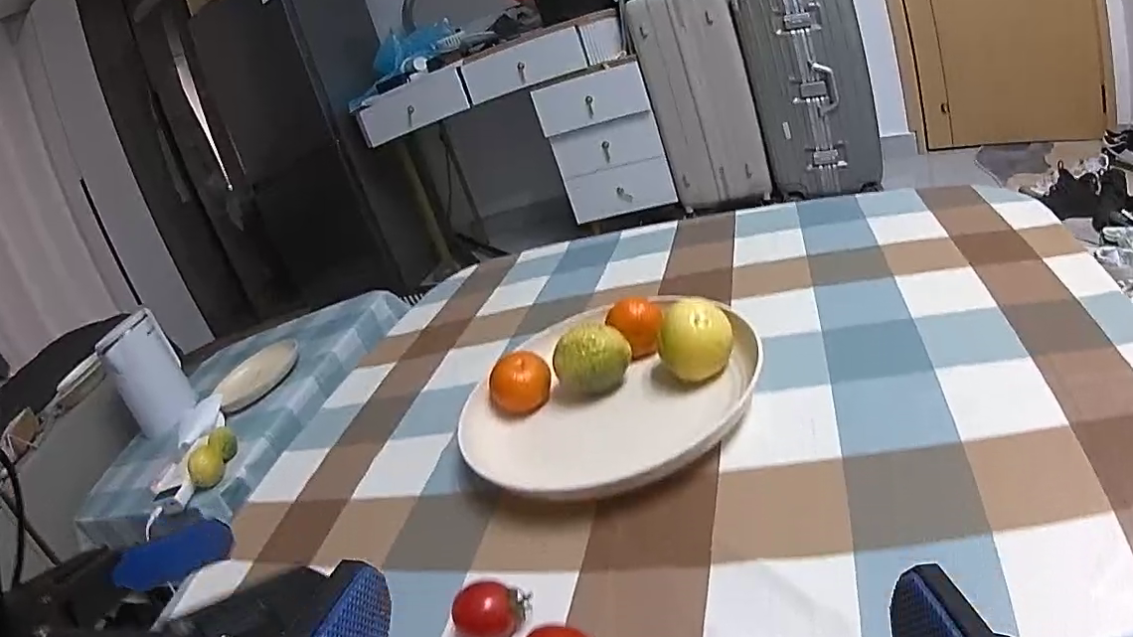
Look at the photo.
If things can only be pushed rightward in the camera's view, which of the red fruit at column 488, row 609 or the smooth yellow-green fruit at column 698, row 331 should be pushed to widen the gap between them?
the smooth yellow-green fruit
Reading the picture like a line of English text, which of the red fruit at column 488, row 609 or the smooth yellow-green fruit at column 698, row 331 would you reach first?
the red fruit
